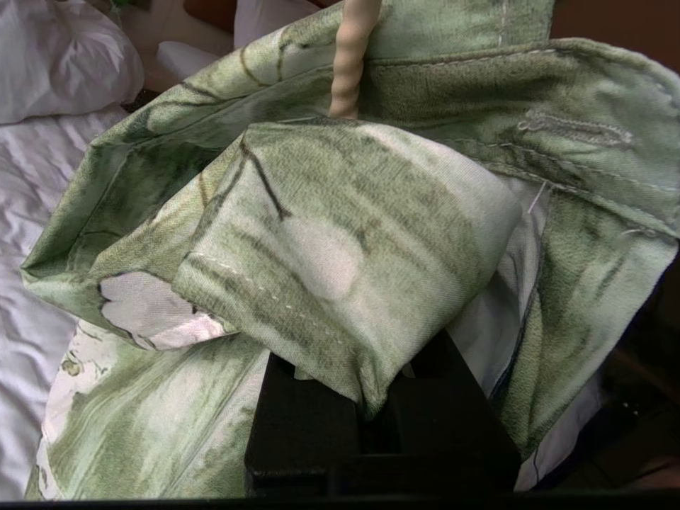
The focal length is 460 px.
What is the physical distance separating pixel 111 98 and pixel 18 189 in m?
0.43

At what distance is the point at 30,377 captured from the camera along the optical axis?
43.1 centimetres

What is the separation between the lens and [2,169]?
65.8 centimetres

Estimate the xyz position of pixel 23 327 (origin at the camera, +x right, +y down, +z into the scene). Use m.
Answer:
(-0.346, 0.079, 0.468)

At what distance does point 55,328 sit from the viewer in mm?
489

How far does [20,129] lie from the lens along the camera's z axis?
76.7 cm

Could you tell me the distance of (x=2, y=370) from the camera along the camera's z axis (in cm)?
42.2

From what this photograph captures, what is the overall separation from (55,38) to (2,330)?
63.6 cm

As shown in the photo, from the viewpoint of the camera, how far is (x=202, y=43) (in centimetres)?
207.4

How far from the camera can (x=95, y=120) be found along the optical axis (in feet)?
3.04

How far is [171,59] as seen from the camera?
5.946 feet

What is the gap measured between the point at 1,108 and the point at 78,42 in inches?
10.30

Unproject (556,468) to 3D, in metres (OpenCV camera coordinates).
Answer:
(0.532, 0.530, 1.163)

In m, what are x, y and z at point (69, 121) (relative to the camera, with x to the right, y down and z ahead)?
(-0.542, -0.267, 0.869)

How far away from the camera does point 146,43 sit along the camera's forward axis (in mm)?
1869
